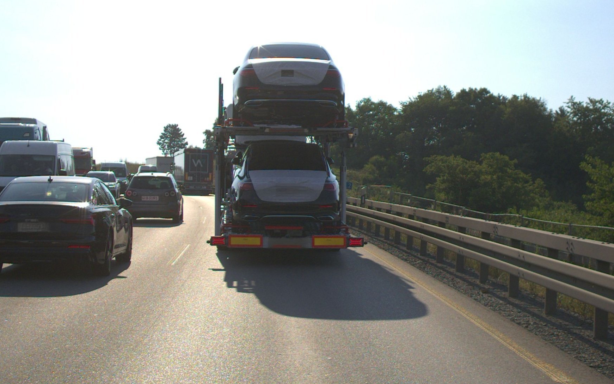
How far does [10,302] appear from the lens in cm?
1393

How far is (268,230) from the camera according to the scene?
20930mm

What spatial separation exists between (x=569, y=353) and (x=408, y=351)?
4.65ft

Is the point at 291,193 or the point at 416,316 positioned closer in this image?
the point at 416,316

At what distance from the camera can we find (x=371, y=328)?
12.2m

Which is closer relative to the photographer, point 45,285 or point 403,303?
point 403,303

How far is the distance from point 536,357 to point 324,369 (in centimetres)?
195

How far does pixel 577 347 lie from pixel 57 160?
28.3 m

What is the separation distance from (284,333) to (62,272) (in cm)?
542

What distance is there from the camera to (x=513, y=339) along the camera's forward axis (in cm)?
1139

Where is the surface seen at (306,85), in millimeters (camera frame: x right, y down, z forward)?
(-11, -1687, 19230)

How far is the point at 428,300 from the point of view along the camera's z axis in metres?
14.8

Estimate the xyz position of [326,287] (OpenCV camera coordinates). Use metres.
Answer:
(0.27, 1.28, 16.33)

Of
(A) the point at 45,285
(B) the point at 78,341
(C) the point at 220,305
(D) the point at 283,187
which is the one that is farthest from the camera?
(D) the point at 283,187

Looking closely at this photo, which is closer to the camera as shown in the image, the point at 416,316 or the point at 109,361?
the point at 109,361

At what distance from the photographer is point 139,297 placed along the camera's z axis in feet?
48.3

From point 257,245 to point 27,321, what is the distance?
7469mm

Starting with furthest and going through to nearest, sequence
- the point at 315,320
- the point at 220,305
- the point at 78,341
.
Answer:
the point at 220,305 > the point at 315,320 > the point at 78,341

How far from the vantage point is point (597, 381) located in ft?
29.7

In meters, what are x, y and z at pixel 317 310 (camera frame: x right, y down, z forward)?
(0.11, 1.33, 13.65)

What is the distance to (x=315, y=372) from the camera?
932 cm

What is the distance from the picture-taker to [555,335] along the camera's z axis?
11.7m

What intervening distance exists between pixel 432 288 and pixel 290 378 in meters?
7.60
